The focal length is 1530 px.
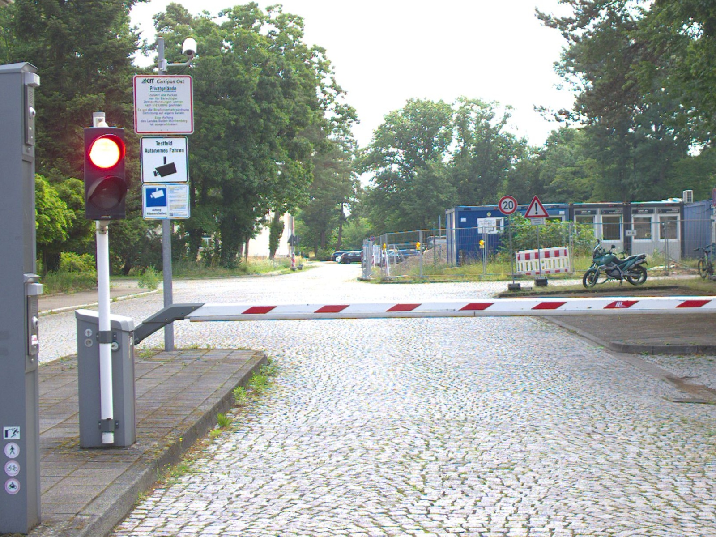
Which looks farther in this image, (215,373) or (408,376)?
(408,376)

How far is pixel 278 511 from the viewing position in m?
8.58

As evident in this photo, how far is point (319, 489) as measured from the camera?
30.3 feet

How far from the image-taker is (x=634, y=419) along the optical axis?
13.4 meters

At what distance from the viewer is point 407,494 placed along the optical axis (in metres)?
9.03

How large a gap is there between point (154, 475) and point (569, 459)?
298 cm

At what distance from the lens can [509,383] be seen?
17232 mm

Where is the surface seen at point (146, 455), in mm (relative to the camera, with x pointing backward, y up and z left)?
(-9915, -1196, 1362)

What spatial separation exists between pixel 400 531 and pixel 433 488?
1.22 m

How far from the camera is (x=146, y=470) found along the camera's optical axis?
933 cm

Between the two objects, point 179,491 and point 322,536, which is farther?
point 179,491

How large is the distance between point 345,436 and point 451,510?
139 inches

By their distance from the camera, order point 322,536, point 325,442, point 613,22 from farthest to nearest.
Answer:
1. point 613,22
2. point 325,442
3. point 322,536

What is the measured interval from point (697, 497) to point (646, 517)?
0.83 meters

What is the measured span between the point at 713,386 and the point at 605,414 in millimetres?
4194

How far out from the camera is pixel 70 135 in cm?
5933

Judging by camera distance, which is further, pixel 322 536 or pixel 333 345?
pixel 333 345

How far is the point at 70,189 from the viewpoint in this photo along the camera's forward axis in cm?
5610

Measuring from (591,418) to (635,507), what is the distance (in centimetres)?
477

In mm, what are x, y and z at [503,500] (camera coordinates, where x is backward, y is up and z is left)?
(-8880, -1336, -845)

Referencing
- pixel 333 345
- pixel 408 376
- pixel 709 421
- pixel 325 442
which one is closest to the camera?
pixel 325 442

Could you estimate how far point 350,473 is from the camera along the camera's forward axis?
9.93m

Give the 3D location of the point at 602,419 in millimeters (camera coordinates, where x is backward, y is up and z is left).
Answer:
(-13406, -1309, -2141)
